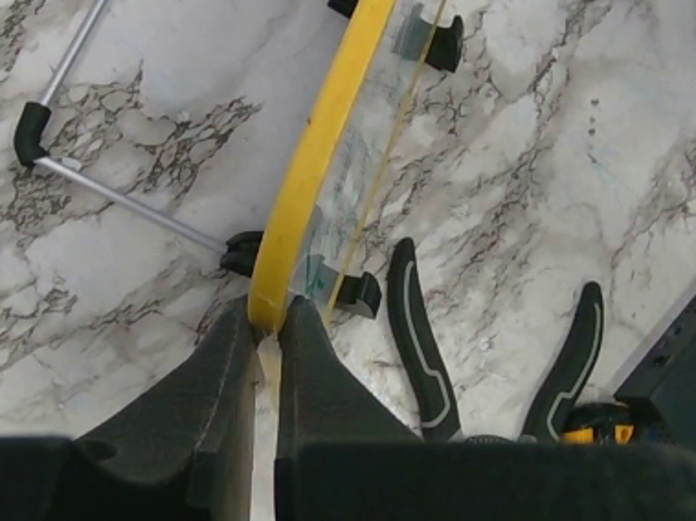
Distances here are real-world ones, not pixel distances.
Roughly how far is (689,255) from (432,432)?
0.206m

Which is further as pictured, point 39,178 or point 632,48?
point 632,48

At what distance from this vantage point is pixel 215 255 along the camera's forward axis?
0.315 metres

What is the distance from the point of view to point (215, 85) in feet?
1.071

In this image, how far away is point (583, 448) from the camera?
36 mm

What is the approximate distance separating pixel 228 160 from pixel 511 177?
0.513 ft

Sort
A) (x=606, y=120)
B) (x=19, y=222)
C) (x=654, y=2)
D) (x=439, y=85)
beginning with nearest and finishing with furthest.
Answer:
(x=19, y=222) < (x=439, y=85) < (x=606, y=120) < (x=654, y=2)

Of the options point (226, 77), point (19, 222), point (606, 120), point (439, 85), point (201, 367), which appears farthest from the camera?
point (606, 120)

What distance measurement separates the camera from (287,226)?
0.359ft

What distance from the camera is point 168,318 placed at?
0.993 ft

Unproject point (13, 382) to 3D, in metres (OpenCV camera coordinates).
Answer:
(-0.130, 0.048, 0.274)

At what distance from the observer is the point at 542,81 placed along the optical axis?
41.0 cm

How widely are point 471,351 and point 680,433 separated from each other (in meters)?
0.116

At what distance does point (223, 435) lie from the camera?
8.1 cm

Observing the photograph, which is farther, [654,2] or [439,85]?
[654,2]

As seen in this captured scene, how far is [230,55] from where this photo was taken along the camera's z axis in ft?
1.089

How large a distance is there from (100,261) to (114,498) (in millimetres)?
267

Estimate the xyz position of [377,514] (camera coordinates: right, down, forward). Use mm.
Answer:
(1, 11, 33)

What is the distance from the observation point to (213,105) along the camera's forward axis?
0.325m

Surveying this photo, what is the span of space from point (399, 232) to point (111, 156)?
0.462 ft

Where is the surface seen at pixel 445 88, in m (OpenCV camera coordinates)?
(0.051, -0.091, 0.381)

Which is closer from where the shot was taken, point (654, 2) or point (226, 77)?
point (226, 77)

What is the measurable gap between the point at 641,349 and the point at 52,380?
12.03 inches
